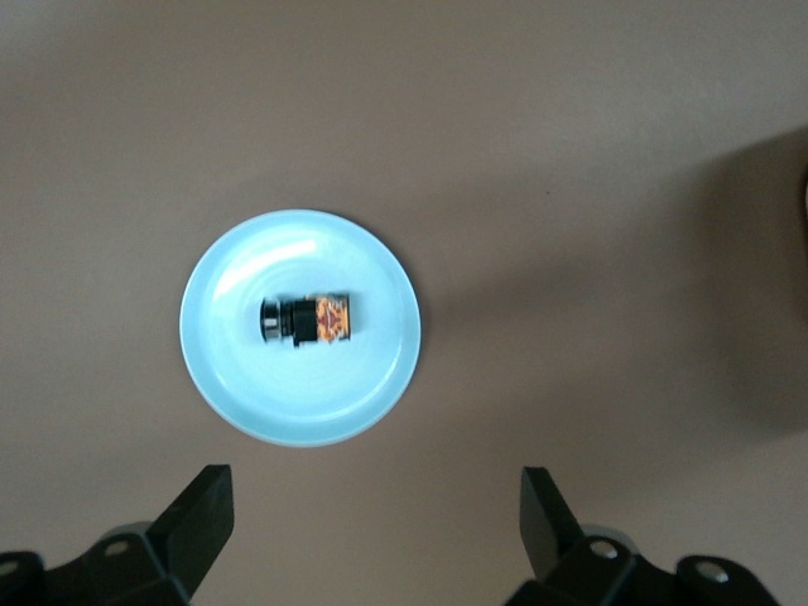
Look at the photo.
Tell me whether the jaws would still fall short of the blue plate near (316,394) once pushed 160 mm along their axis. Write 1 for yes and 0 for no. 1
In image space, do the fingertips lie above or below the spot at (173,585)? Above
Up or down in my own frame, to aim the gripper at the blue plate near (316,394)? Down
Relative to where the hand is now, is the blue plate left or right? Left
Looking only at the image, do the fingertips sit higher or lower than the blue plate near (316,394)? Lower
